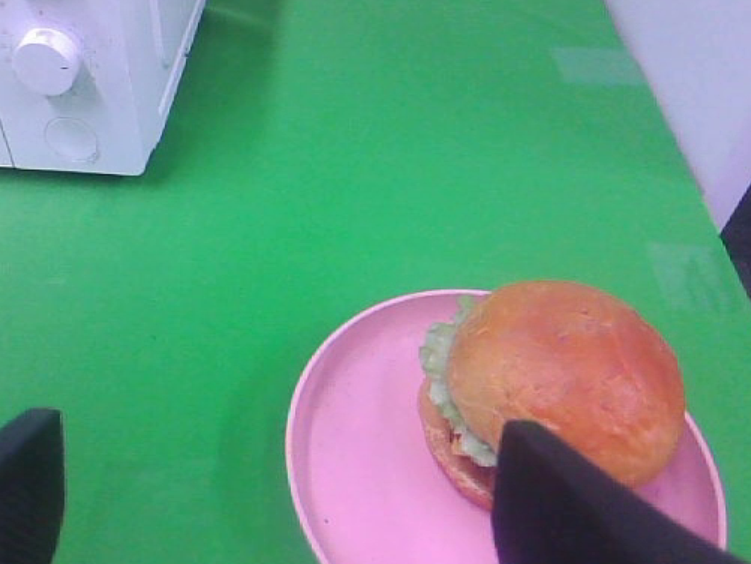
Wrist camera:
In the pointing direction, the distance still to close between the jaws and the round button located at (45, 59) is 36.3 centimetres.
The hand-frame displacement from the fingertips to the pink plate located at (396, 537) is 5.1 centimetres to the right, 17.1 centimetres down and 19.8 centimetres forward.
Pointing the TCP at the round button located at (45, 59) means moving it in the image up.
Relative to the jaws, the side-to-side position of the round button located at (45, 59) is 13.8 centimetres to the left.
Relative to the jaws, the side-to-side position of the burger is 11.4 centimetres to the right.
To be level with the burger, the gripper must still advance 18.8 centimetres.
